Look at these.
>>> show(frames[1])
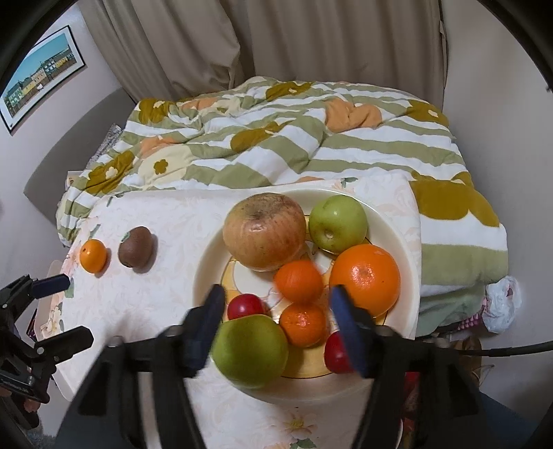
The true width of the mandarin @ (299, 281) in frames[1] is 3.4 cm.
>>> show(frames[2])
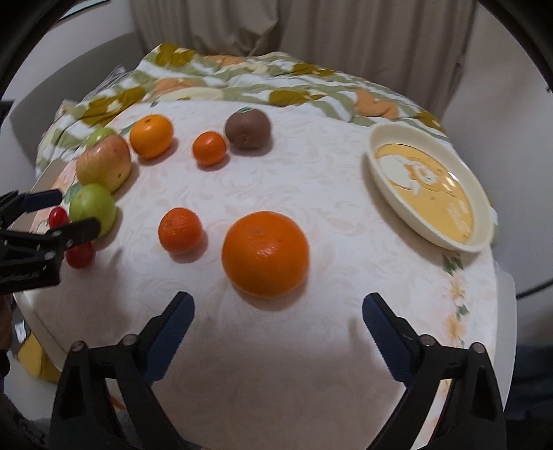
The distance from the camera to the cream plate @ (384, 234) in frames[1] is 17.5 cm.
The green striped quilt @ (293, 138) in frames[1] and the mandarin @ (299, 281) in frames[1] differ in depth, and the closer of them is the mandarin.
